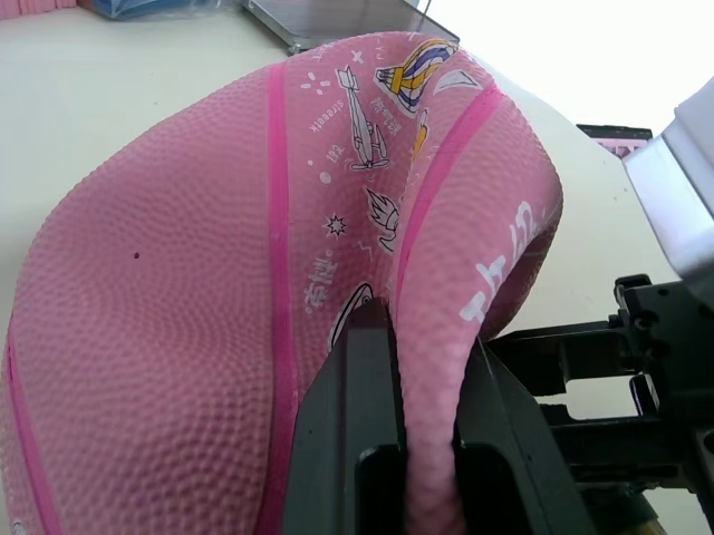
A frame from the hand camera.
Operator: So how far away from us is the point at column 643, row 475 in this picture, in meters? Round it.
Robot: It's about 0.11 meters away.
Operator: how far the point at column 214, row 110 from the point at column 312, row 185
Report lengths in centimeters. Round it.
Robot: About 4 centimeters.
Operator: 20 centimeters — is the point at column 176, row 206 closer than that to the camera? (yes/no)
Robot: yes
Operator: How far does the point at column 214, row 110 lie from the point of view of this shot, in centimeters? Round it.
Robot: It's roughly 13 centimeters from the lens.
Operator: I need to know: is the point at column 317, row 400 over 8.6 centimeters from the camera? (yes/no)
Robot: no
